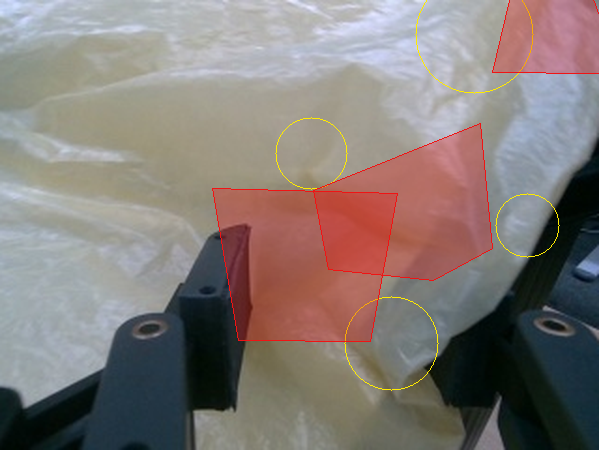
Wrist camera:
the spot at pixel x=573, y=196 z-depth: 13.1 cm
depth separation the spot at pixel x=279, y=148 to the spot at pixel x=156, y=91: 3.3 cm
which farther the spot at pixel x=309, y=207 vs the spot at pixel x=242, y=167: the spot at pixel x=242, y=167
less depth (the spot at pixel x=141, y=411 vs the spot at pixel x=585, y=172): the spot at pixel x=141, y=411
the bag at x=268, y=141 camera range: 12.7 cm
